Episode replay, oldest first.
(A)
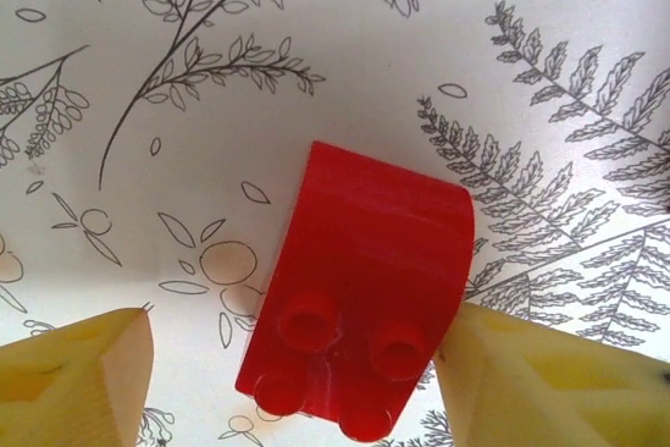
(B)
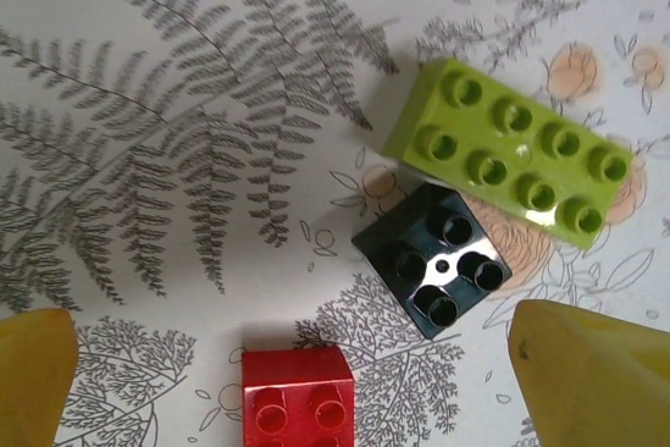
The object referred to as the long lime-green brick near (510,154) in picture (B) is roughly seven centimetres long.
